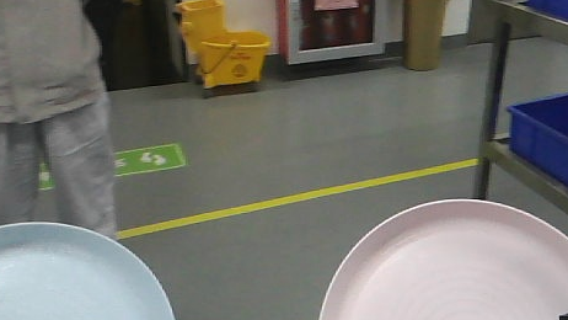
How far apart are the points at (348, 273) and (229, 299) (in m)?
1.746
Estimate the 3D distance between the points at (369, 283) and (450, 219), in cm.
6.9
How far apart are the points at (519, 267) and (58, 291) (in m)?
0.310
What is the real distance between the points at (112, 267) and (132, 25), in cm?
126.9
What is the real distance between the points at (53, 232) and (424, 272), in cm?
25.7
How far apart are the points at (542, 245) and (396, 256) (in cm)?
9.5
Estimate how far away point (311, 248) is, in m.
2.200
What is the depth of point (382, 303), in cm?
39.7
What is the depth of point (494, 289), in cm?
38.9
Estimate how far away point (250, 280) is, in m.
2.122
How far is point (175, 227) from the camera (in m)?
2.440
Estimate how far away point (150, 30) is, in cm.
158.8
